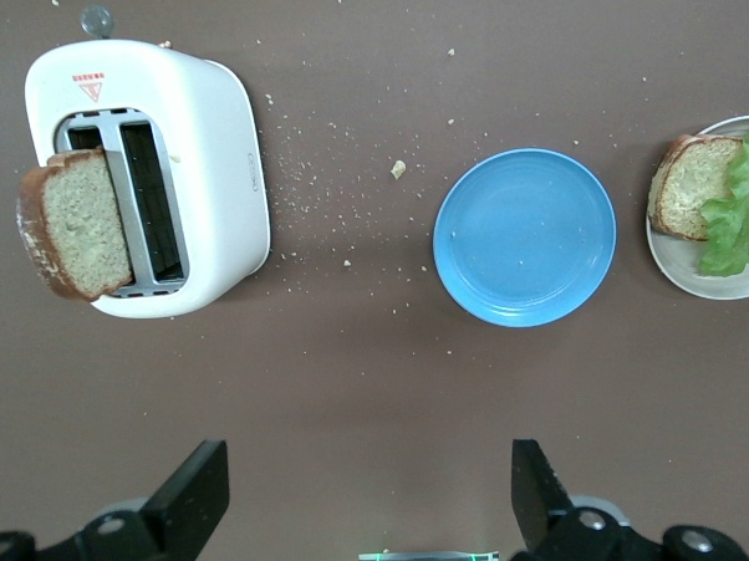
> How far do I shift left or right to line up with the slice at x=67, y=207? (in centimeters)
22.6 cm to the left
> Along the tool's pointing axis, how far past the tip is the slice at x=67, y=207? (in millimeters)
180 mm
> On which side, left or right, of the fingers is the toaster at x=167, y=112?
Left
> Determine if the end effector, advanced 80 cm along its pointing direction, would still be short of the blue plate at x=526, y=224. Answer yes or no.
No
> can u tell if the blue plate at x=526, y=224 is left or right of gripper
Right
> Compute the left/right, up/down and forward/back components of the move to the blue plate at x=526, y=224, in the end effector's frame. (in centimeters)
14.8 cm to the right, 7.7 cm up, 37.9 cm forward
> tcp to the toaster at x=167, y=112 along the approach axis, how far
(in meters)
0.213 m
